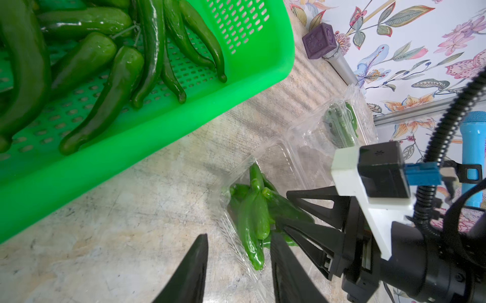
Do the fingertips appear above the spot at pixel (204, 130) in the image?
no
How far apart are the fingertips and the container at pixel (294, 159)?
26.2 cm
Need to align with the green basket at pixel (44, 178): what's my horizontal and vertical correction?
left by 7.8 cm and up by 4.7 cm
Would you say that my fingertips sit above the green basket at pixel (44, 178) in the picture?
no
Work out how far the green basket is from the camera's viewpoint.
6.8 cm
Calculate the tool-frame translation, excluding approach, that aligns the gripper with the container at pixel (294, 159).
right by 10.5 cm and down by 8.1 cm
